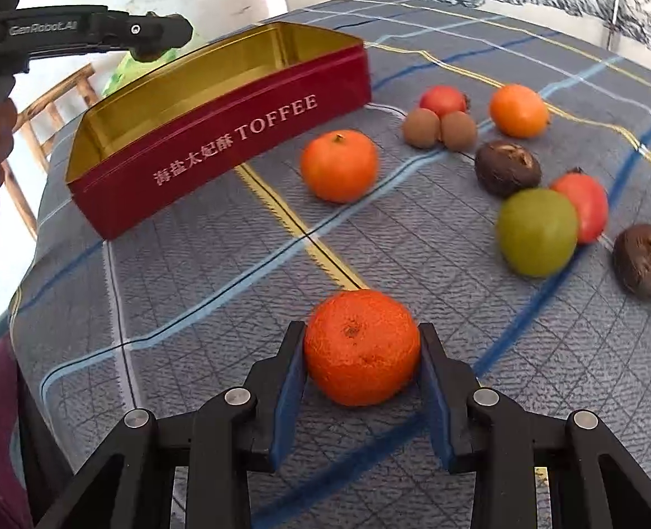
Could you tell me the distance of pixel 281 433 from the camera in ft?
0.24

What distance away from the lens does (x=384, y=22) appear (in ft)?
1.34

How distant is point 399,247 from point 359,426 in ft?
0.27

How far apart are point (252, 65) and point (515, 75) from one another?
0.28m

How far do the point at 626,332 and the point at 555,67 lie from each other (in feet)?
1.02

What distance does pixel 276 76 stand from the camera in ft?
0.64

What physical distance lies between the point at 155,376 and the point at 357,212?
0.422 ft

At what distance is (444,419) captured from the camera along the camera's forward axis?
0.07 metres

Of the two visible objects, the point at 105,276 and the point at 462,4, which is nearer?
the point at 105,276

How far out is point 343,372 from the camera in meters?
0.10

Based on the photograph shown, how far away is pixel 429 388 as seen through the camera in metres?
0.09

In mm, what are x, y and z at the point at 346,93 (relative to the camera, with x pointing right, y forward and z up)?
(14, 231, 125)

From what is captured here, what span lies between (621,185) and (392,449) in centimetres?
20.1

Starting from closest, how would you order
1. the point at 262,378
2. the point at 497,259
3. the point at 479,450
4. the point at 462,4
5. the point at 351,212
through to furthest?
the point at 479,450 → the point at 262,378 → the point at 497,259 → the point at 351,212 → the point at 462,4

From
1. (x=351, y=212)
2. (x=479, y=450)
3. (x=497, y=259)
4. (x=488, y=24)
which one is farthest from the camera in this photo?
(x=488, y=24)

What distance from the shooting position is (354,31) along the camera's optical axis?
15.40 inches

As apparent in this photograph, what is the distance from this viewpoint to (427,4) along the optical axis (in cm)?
47.8

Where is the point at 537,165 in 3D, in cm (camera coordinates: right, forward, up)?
(11.1, 15.1, 5.1)

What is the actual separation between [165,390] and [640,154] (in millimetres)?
329

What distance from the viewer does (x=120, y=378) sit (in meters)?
0.14

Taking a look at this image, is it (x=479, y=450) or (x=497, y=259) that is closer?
(x=479, y=450)

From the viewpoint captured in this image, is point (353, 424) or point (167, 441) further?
point (353, 424)

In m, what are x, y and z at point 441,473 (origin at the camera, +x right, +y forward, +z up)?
(0.037, 0.096, -0.072)
